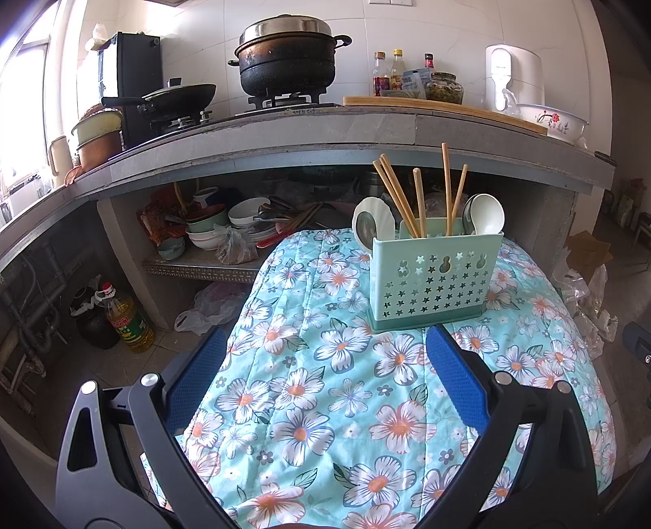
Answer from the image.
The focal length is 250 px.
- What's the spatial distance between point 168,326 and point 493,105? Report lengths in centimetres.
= 155.1
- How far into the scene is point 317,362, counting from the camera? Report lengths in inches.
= 11.9
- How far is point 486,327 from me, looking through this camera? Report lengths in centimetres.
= 31.0
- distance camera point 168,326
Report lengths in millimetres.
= 942
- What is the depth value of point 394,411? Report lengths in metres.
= 0.238
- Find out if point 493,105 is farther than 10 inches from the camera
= Yes.
